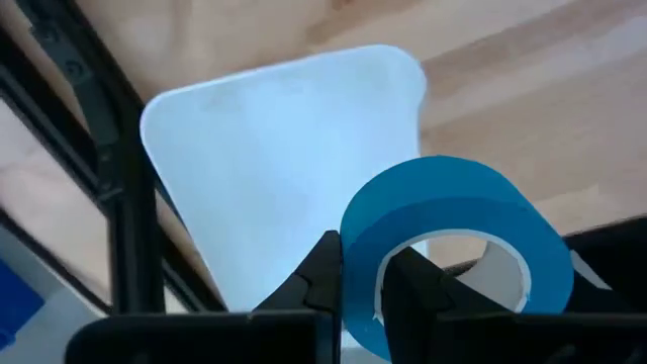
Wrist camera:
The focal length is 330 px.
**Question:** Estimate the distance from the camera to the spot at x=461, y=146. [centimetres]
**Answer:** 24.8 cm

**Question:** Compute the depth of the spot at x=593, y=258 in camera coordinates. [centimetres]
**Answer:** 28.3 cm

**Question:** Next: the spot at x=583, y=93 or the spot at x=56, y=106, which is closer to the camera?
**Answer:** The spot at x=583, y=93

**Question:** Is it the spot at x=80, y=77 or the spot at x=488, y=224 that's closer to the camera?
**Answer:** The spot at x=488, y=224

